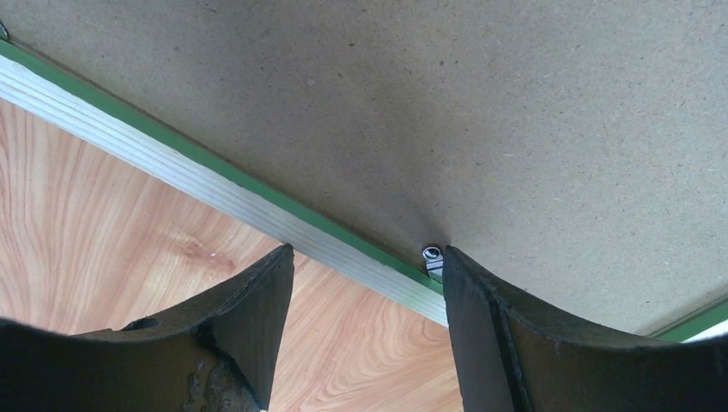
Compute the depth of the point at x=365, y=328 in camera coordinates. 20.1 cm
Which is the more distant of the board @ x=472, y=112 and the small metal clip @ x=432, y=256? The small metal clip
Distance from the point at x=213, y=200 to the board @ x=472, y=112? 9.9 cm
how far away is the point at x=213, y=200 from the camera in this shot 14.1 cm
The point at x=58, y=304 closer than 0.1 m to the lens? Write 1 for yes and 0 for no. 0
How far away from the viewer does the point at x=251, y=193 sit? 13.9 cm
